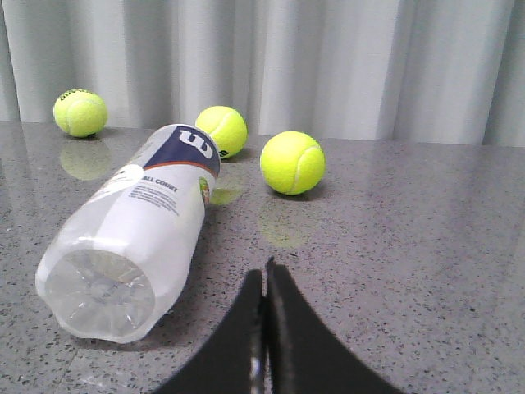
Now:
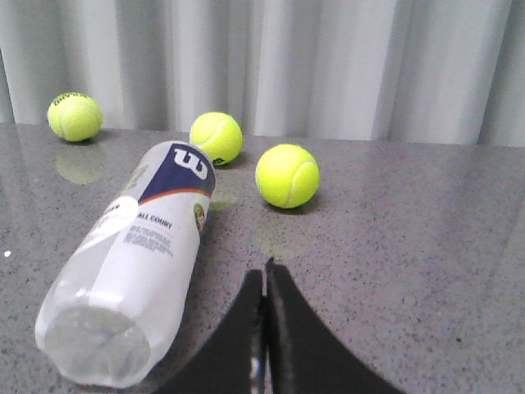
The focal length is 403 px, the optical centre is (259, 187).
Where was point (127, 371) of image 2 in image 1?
[130, 324]
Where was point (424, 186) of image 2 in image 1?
[430, 179]
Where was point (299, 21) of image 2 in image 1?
[303, 22]
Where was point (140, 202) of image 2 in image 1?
[145, 168]
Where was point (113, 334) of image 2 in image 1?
[117, 284]
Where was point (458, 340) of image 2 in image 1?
[472, 310]
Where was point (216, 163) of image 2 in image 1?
[221, 156]
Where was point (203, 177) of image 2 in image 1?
[208, 156]
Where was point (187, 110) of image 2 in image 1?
[192, 110]
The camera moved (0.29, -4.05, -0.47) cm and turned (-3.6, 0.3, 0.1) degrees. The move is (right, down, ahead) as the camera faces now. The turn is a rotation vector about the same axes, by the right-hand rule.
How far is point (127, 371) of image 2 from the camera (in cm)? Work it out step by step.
In image 1: (130, 324)
Lens distortion: small
Without the rotation = (130, 324) rotated by (3.6, -0.3, -0.1) degrees = (130, 297)
Parallax in y = 297 - 371 = -74 px
Pixels from centre = 297 - 187 = 110 px
Depth = (focal length * move down - pixels from centre * move ahead) / parallax = (403 * (-4.05) - 110 * (-0.47)) / (-74) = (-1632.15 - (-51.7)) / (-74) = -1580.45 / (-74) = 21.4 cm
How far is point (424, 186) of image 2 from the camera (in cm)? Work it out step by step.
In image 1: (430, 179)
Lens distortion: small
Without the rotation = (430, 179) rotated by (3.6, -0.3, -0.1) degrees = (428, 153)
Parallax in y = 153 - 186 = -33 px
Pixels from centre = 153 - 187 = -34 px
Depth = (focal length * move down - pixels from centre * move ahead) / parallax = (403 * (-4.05) - (-34) * (-0.47)) / (-33) = (-1632.15 - 15.98) / (-33) = -1648.13 / (-33) = 49.9 cm
